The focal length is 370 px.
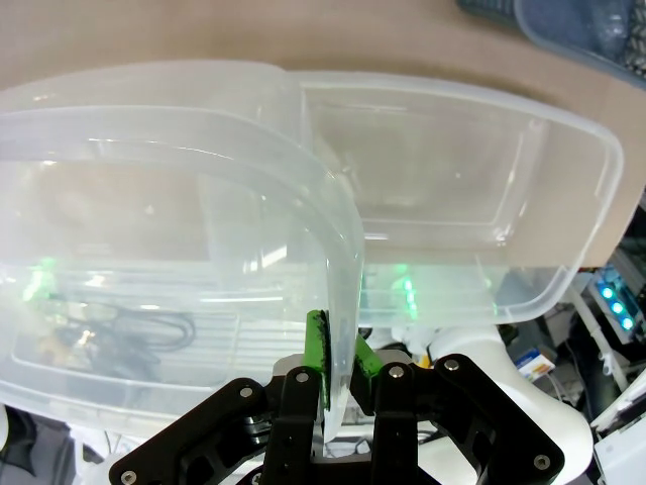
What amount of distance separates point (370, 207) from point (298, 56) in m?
0.162

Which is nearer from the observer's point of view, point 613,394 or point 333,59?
point 333,59

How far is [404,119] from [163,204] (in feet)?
0.741

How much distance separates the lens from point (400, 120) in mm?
305

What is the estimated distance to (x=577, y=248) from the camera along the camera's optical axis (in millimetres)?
294

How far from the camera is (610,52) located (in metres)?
0.149

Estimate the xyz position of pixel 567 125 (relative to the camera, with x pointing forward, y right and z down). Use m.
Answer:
(0.206, 0.171, -0.087)

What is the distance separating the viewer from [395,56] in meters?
0.268

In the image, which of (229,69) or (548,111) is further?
(229,69)

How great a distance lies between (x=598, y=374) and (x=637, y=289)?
645mm

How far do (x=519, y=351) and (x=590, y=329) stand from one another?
37.6 cm

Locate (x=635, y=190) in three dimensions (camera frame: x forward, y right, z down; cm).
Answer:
(34.7, 40.7, -7.7)

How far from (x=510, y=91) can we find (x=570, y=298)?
5.634 ft

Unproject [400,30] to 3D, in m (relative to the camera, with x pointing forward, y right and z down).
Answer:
(0.255, 0.062, -0.177)

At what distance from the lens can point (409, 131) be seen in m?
0.311

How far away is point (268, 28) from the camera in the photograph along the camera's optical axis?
0.252 meters

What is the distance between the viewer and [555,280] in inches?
12.64

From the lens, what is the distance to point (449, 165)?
1.089 feet

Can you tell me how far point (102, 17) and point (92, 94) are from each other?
2.87 inches

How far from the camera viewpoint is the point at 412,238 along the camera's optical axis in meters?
0.385

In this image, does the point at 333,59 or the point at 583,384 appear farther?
the point at 583,384

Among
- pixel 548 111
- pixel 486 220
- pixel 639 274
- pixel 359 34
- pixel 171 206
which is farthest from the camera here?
pixel 639 274

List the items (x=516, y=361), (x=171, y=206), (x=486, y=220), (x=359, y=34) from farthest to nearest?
1. (x=516, y=361)
2. (x=486, y=220)
3. (x=171, y=206)
4. (x=359, y=34)
